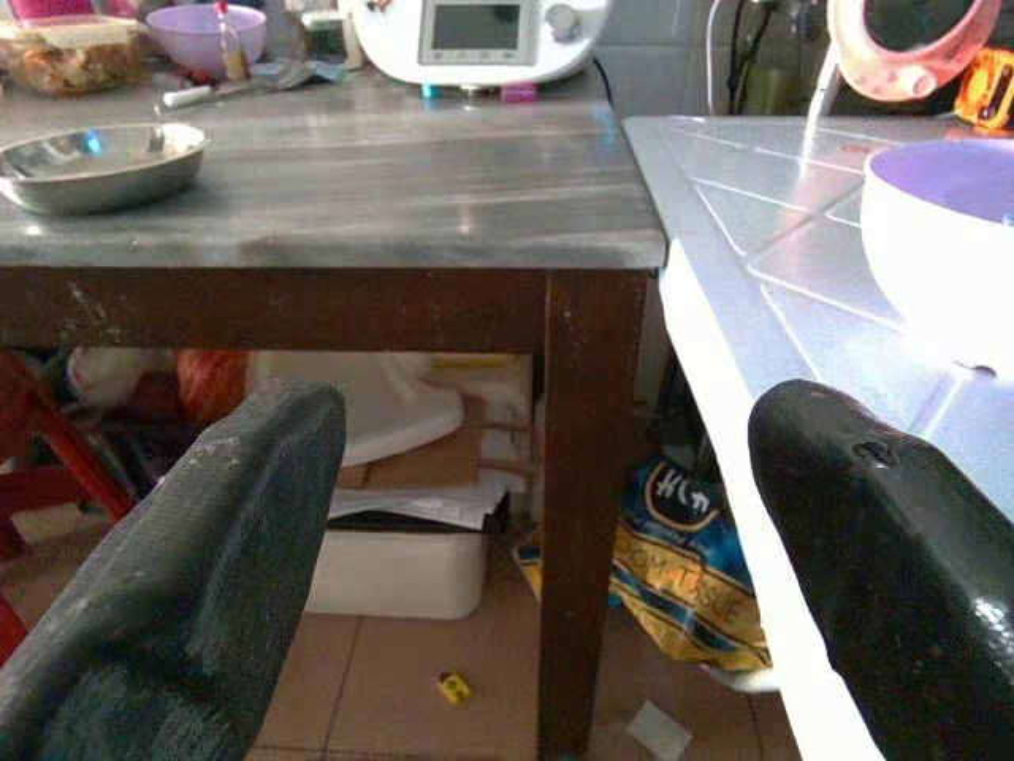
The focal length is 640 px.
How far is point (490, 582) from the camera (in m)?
1.041
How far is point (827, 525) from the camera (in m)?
0.080
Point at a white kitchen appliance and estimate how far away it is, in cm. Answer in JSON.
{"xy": [484, 43], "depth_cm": 68.3}
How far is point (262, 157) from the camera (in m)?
0.517
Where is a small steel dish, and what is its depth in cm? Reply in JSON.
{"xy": [146, 178], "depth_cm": 40.9}
